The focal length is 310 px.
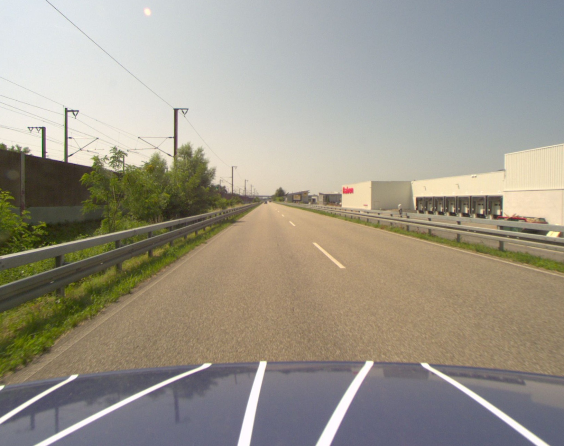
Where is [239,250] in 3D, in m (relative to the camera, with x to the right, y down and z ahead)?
(-1.49, 0.93, 10.74)

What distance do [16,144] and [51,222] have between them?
1953 inches

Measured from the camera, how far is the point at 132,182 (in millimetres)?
12549

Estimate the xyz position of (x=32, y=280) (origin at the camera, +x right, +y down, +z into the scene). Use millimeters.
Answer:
(-5405, 1243, 6541)

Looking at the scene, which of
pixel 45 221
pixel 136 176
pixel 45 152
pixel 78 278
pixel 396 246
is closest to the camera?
pixel 78 278

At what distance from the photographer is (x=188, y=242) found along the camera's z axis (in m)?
12.4

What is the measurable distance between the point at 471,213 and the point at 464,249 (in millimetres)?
62761

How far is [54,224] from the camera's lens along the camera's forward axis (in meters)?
14.3

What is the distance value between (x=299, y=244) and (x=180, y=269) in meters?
4.98

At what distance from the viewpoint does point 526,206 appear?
110 ft

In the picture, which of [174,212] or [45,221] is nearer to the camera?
[45,221]

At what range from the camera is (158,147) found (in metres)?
34.2

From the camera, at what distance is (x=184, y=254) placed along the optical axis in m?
9.26

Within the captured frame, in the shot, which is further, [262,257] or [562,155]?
[562,155]

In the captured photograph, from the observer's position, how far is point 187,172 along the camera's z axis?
22576 millimetres

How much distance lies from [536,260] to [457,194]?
5455 centimetres

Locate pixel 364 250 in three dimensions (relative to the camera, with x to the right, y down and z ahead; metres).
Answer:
(2.56, 0.85, 10.25)

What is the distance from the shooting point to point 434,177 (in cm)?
7648

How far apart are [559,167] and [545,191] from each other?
2427 mm

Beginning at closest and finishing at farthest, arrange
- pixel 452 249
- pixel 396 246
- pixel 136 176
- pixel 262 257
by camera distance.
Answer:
1. pixel 262 257
2. pixel 452 249
3. pixel 396 246
4. pixel 136 176

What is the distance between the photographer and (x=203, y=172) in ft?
69.5

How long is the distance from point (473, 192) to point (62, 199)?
6908 centimetres

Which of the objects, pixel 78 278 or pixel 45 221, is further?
pixel 45 221
